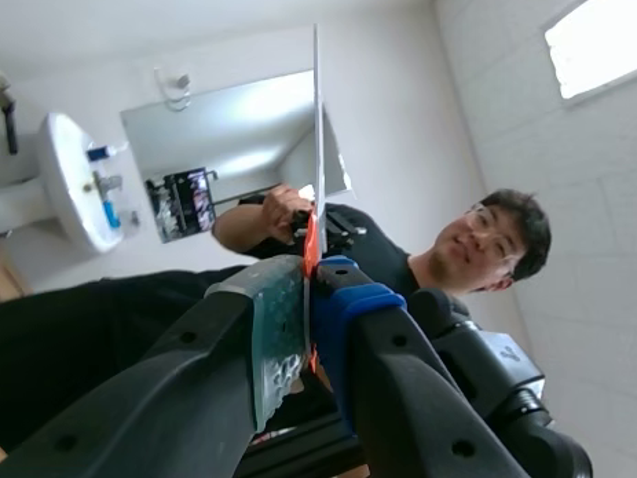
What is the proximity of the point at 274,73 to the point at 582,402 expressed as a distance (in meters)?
2.08

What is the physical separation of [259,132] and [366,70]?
2.051 ft

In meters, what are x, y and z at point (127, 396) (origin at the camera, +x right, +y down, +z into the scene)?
(-0.025, 0.021, 0.072)

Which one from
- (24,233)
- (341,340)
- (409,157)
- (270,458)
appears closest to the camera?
(341,340)

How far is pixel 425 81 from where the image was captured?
8.647 ft

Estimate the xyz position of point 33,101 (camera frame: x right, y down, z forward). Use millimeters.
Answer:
(-1190, -575, 2360)

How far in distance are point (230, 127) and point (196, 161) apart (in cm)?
24.0

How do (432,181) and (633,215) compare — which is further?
(432,181)

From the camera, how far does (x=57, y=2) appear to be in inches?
72.72

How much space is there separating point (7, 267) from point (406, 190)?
1.75 m

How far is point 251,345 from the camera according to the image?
0.326 feet

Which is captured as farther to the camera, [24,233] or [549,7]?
[24,233]

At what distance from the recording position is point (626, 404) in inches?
81.30

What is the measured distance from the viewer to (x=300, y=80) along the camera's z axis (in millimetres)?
2562

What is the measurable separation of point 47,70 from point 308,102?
1.14 meters

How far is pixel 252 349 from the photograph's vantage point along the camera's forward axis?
10.0 cm

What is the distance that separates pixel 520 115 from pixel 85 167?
1.81m

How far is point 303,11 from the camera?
2354 millimetres

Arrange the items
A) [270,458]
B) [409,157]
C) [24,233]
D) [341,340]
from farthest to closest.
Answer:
[409,157] > [24,233] > [270,458] > [341,340]

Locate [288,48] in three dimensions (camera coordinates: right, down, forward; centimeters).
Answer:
(-13.5, -86.8, 251.6)

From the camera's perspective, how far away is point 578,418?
245.0 centimetres

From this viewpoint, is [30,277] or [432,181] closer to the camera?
[30,277]

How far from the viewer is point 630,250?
1804mm
